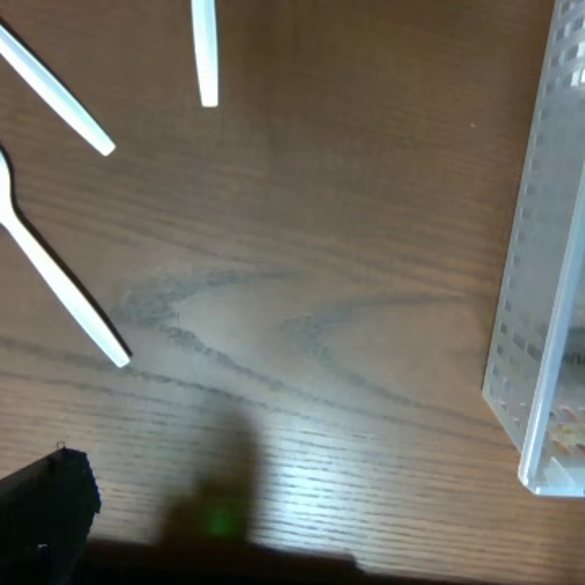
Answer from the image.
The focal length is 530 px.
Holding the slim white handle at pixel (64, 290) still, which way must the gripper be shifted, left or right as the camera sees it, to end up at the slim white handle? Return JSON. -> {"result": "left"}
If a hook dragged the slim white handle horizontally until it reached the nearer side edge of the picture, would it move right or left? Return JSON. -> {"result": "left"}
